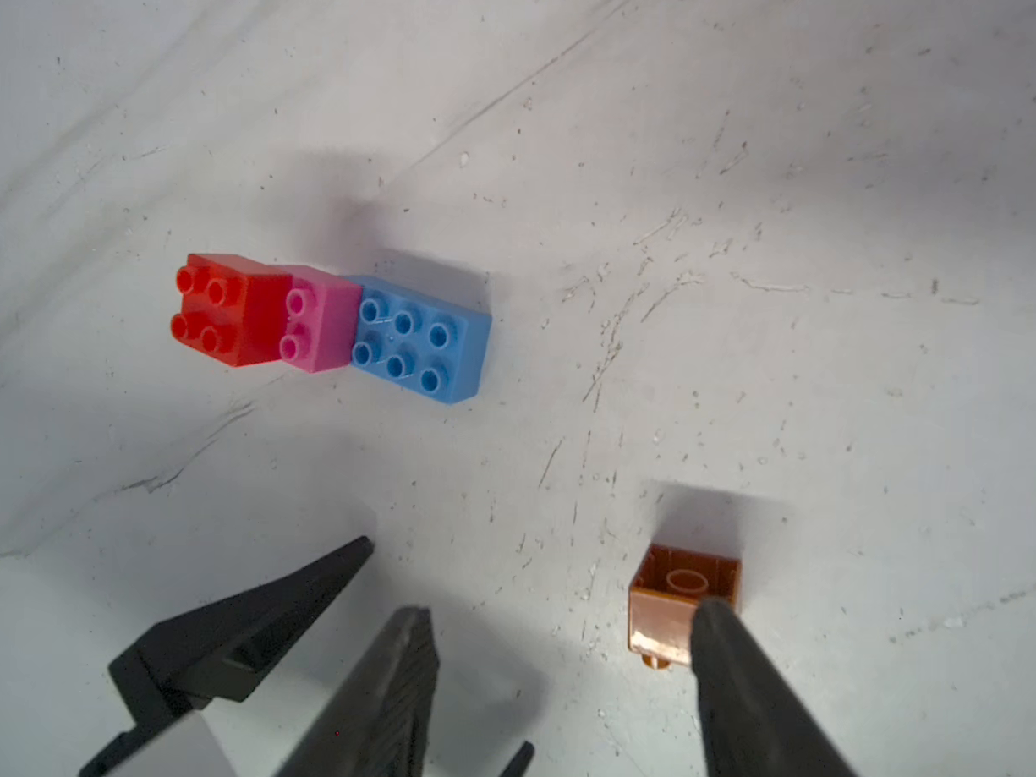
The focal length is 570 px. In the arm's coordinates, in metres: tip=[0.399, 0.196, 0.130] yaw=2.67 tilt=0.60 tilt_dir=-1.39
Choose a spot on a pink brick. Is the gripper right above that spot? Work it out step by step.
Pink brick: pixel (320, 299)
Going straight down, the gripper lands at: (683, 466)
Offset right in the image ≈ -0.123 m
Offset up in the image ≈ 0.054 m
Image right, in the arm's axes = (cos(yaw), sin(yaw)) = (cos(2.67), sin(2.67)) = (-0.891, 0.454)
Image up, in the arm's axes = (-sin(yaw), cos(yaw)) = (-0.454, -0.891)
Move = offset right * image right + offset up * image up = -0.123 * (-0.891, 0.454) + 0.054 * (-0.454, -0.891) = (0.085, -0.104) m
Target = tip + move = (0.399, 0.196) + (0.085, -0.104) = (0.484, 0.092) m
Distance to move = sqrt(0.085^2 + (-0.104)^2) = 0.134 m
Lined up (within 0.02 m)? 0.134 >= 0.02, so no
